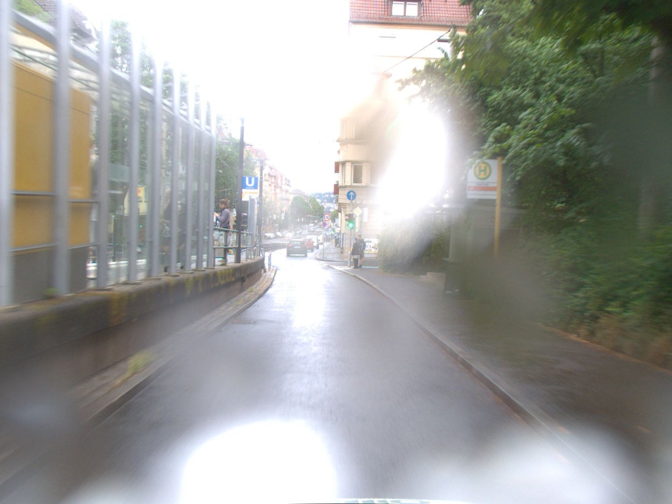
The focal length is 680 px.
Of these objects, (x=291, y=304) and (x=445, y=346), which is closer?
(x=445, y=346)

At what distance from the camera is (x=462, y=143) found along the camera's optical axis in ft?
56.1

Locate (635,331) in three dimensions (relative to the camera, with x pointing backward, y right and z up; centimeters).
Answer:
(-924, 409, -103)

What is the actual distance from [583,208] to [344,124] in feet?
119

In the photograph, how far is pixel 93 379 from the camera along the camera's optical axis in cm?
693

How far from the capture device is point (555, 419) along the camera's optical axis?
18.7ft

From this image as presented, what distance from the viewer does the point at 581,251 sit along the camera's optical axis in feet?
40.3

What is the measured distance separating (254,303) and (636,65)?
10.9 meters

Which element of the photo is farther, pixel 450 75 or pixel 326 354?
pixel 326 354

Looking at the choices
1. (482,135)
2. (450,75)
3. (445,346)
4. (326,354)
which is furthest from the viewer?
(482,135)

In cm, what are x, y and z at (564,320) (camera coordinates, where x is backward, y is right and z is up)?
(-1198, 404, -115)

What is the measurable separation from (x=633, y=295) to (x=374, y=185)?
42.1 m

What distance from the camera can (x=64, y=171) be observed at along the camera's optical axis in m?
6.51

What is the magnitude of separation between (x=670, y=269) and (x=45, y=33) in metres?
8.06

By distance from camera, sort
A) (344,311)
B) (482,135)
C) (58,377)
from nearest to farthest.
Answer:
(58,377), (344,311), (482,135)

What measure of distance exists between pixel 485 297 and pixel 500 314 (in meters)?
2.18

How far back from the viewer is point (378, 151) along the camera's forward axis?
51188 millimetres

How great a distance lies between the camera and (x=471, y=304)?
1718 centimetres

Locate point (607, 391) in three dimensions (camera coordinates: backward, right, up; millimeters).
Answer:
(-6723, 2698, -1321)

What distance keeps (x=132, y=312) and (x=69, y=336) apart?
203 cm

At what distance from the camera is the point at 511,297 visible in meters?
15.5

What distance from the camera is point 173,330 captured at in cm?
1085

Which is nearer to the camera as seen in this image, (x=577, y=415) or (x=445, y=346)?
(x=577, y=415)
